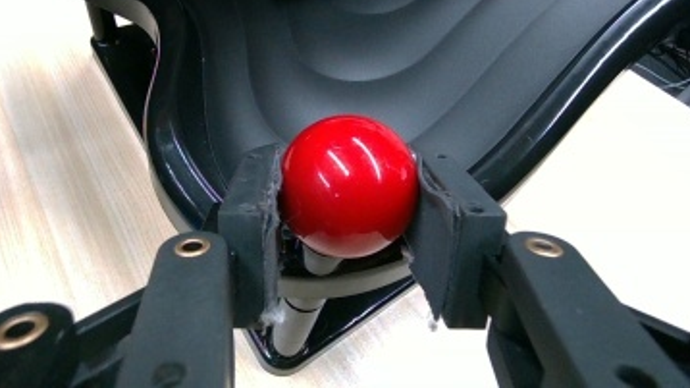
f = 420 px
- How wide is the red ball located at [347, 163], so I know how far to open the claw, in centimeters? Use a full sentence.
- The real-world width of the red ball located at [347, 163] is close to 2.9 centimeters.
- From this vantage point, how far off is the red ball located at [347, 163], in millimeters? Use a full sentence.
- The camera is separated from the red ball located at [347, 163] by 84 millimeters.
